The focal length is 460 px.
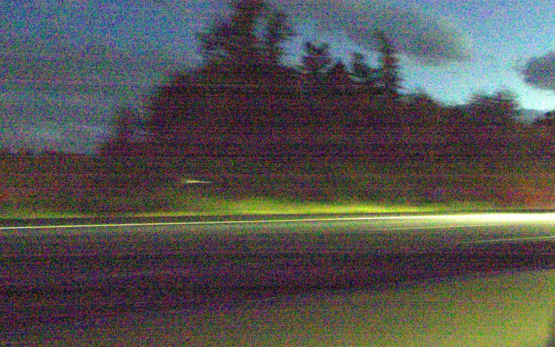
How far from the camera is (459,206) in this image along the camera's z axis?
2819cm

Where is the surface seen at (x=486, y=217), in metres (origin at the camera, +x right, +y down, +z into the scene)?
(9.84, 1.99, 20.43)

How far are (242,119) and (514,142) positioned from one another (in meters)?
39.6

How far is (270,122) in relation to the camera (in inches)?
1868

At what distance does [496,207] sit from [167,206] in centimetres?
2058

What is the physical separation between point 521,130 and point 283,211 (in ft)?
172

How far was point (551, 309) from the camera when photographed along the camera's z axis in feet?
10.8

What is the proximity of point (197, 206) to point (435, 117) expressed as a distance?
2137cm

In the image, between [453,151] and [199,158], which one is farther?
[453,151]

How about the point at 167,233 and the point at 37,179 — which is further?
the point at 37,179

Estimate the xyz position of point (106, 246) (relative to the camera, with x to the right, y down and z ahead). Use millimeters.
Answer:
(-3821, 1591, 10958)

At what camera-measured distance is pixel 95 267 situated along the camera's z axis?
27.9 ft

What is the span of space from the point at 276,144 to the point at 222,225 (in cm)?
2194

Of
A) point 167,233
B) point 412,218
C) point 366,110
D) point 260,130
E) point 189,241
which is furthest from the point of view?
point 366,110

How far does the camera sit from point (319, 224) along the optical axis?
16.5 metres

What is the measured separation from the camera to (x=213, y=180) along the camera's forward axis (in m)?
26.8

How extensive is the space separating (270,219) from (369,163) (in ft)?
77.4

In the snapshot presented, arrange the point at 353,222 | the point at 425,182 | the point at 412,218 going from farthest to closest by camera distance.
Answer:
the point at 425,182 > the point at 412,218 > the point at 353,222

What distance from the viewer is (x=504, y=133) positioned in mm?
61503

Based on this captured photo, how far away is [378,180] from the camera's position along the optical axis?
3144cm

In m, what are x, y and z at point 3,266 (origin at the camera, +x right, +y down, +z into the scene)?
(-4.66, 1.55, 8.57)

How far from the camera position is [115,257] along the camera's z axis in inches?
371

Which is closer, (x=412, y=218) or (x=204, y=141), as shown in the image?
(x=412, y=218)
